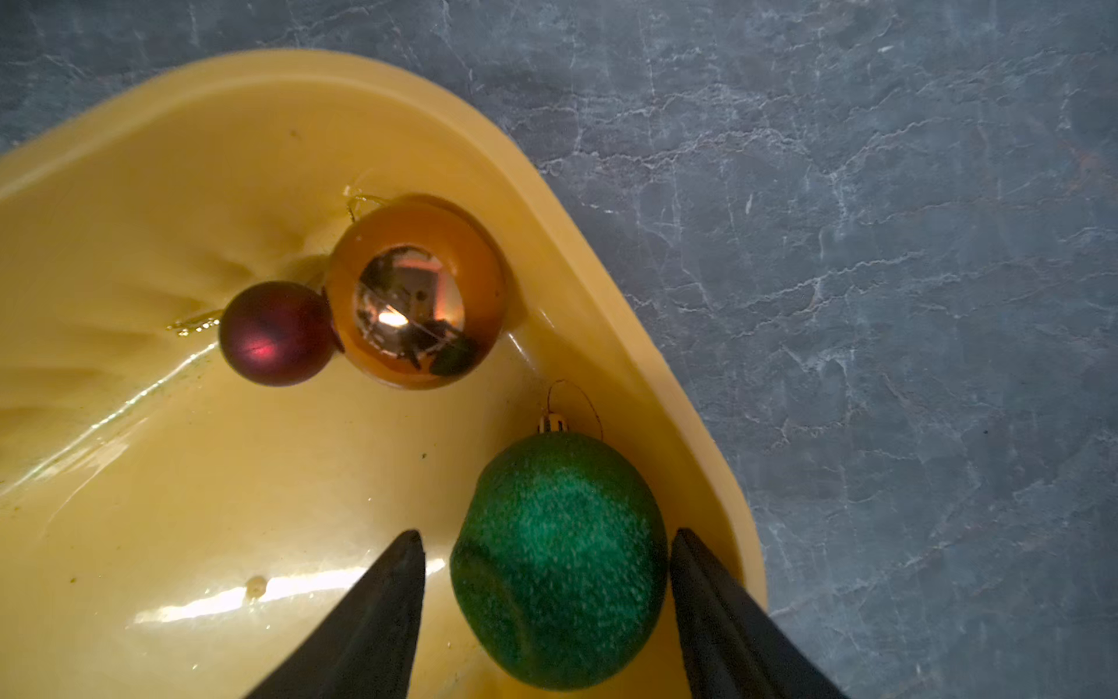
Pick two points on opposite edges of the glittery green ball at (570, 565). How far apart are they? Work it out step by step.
Physical span ≈ 4.7 cm
Endpoints: (468, 509), (659, 615)
Span in the image = √((659 - 468)² + (615 - 509)²) = 218 px
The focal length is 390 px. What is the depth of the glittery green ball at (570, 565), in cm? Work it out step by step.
Distance = focal length · physical span / span in the image = 390 · 4.7 / 218 = 8.4 cm
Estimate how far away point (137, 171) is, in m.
0.071
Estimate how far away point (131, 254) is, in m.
0.086
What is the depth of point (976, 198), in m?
0.186
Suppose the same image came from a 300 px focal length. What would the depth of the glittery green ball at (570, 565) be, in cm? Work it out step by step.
Distance = focal length · physical span / span in the image = 300 · 4.7 / 218 = 6.5 cm
